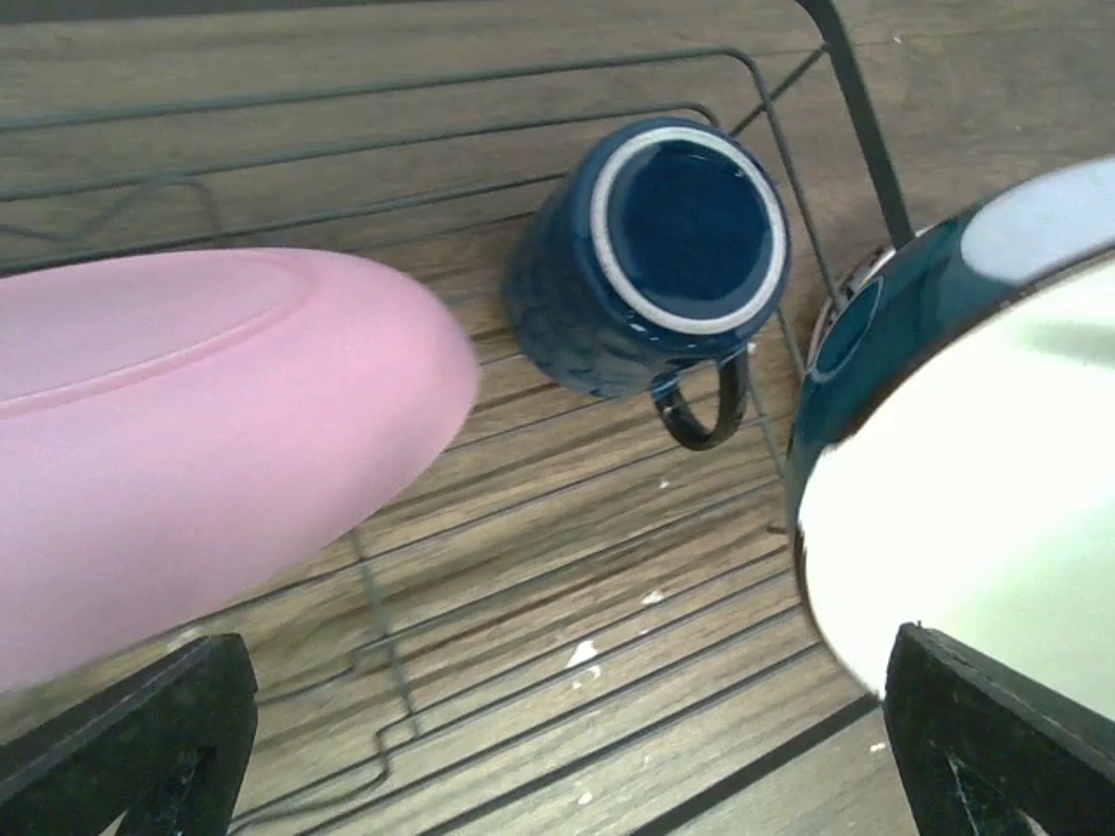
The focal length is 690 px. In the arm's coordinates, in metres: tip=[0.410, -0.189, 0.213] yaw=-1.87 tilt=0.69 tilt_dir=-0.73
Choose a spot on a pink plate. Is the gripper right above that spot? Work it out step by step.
Pink plate: pixel (192, 436)
Going straight down, the gripper lands at: (412, 591)
Error right in the image ≈ -0.056 m
Error up in the image ≈ 0.036 m
Image right, in the arm's axes = (cos(yaw), sin(yaw)) = (cos(-1.87), sin(-1.87)) = (-0.295, -0.956)
Image up, in the arm's axes = (-sin(yaw), cos(yaw)) = (0.956, -0.295)
Move = error right × image right + error up × image up = -0.056 × (-0.295, -0.956) + 0.036 × (0.956, -0.295) = (0.051, 0.043) m
Target = tip + move = (0.410, -0.189) + (0.051, 0.043) = (0.461, -0.146) m
Distance to move = √(0.051² + 0.043²) = 0.067 m
Lined up (within 0.02 m)? 0.067 ≥ 0.02, so no
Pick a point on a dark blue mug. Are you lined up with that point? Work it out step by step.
Dark blue mug: pixel (655, 255)
Going straight down, the gripper lands at: (412, 591)
Error right in the image ≈ 0.061 m
Error up in the image ≈ 0.110 m
Image right, in the arm's axes = (cos(yaw), sin(yaw)) = (cos(-1.87), sin(-1.87)) = (-0.295, -0.956)
Image up, in the arm's axes = (-sin(yaw), cos(yaw)) = (0.956, -0.295)
Move = error right × image right + error up × image up = 0.061 × (-0.295, -0.956) + 0.110 × (0.956, -0.295) = (0.087, -0.091) m
Target = tip + move = (0.410, -0.189) + (0.087, -0.091) = (0.497, -0.280) m
Distance to move = √(0.087² + (-0.091)²) = 0.126 m
Lined up (within 0.02 m)? 0.126 ≥ 0.02, so no
